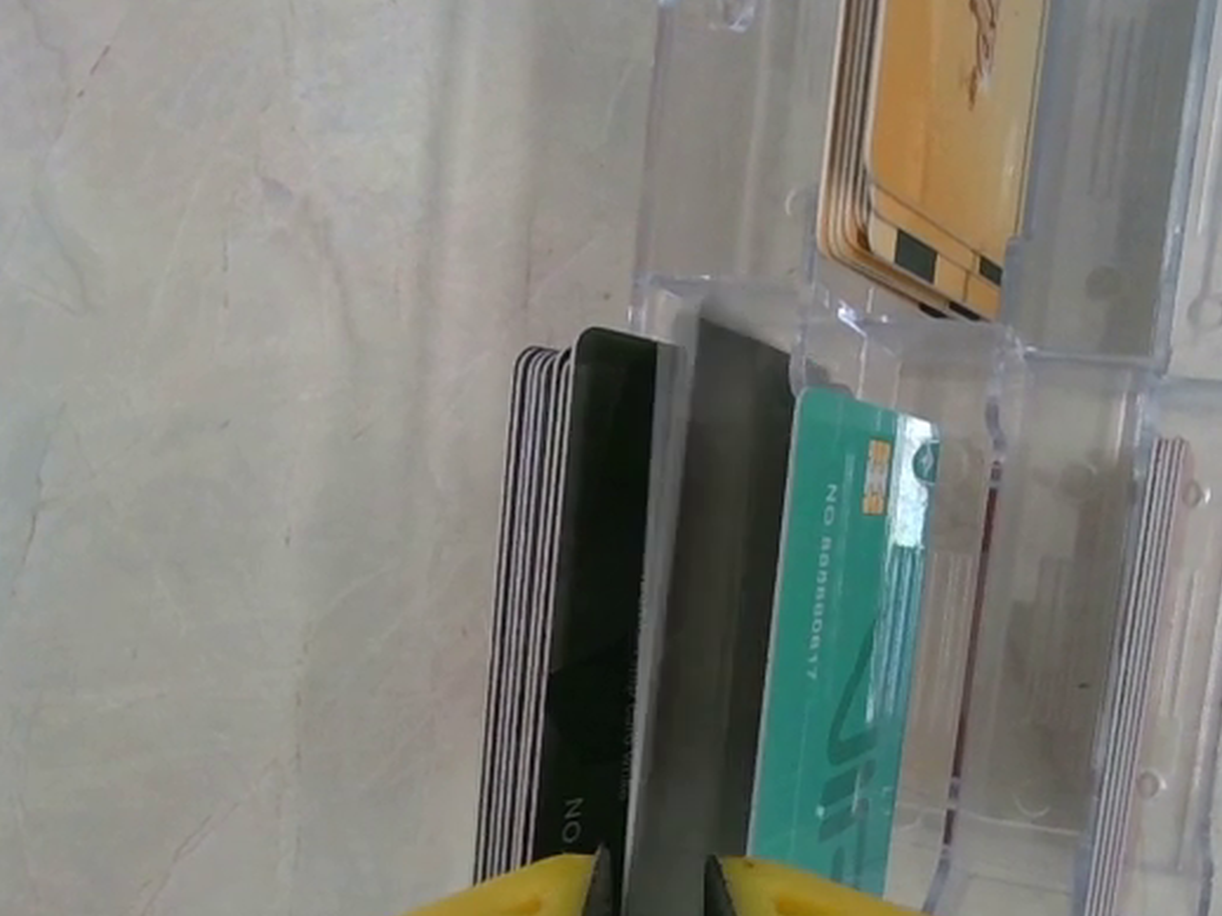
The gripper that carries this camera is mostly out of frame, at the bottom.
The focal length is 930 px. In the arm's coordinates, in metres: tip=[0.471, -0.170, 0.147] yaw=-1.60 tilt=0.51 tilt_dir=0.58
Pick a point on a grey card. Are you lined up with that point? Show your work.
Grey card: at (702, 648)
Where the gripper would land: (707, 844)
Gap right in the image ≈ -0.002 m
Gap up in the image ≈ 0.024 m
Image right, in the arm's axes = (cos(yaw), sin(yaw)) = (cos(-1.60), sin(-1.60)) = (-0.029, -1.000)
Image up, in the arm's axes = (-sin(yaw), cos(yaw)) = (1.000, -0.029)
Move = gap right · image right + gap up · image up = -0.002 · (-0.029, -1.000) + 0.024 · (1.000, -0.029) = (0.024, 0.001) m
Target = tip + move = (0.471, -0.170) + (0.024, 0.001) = (0.495, -0.169) m
Distance to move = √(0.024² + 0.001²) = 0.024 m
Lined up (within 0.02 m)? 0.024 ≥ 0.02, so no
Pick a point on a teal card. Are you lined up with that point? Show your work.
Teal card: at (855, 672)
Where the gripper would land: (707, 844)
Gap right in the image ≈ 0.015 m
Gap up in the image ≈ 0.016 m
Image right, in the arm's axes = (cos(yaw), sin(yaw)) = (cos(-1.60), sin(-1.60)) = (-0.029, -1.000)
Image up, in the arm's axes = (-sin(yaw), cos(yaw)) = (1.000, -0.029)
Move = gap right · image right + gap up · image up = 0.015 · (-0.029, -1.000) + 0.016 · (1.000, -0.029) = (0.016, -0.015) m
Target = tip + move = (0.471, -0.170) + (0.016, -0.015) = (0.487, -0.185) m
Distance to move = √(0.016² + (-0.015)²) = 0.022 m
Lined up (within 0.02 m)? 0.022 ≥ 0.02, so no
